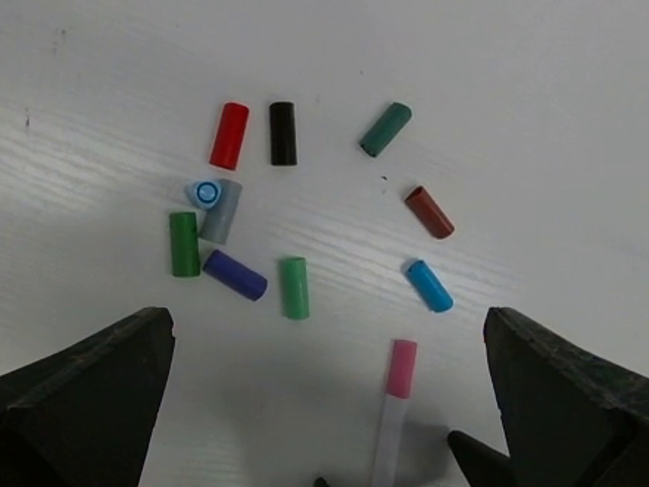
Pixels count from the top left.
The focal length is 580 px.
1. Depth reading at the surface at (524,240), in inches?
13.4 inches
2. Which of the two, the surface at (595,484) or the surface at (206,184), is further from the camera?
the surface at (206,184)
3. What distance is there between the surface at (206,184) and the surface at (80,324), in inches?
3.4 inches
